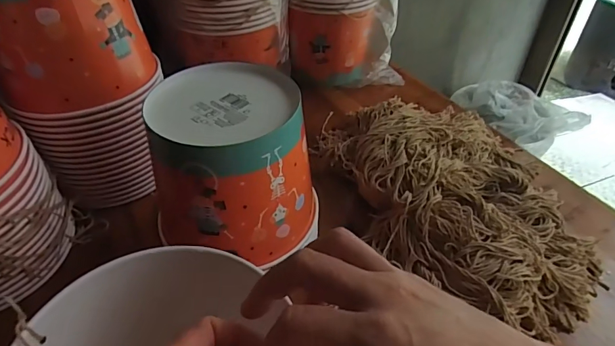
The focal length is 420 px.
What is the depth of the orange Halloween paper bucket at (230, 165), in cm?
38.3
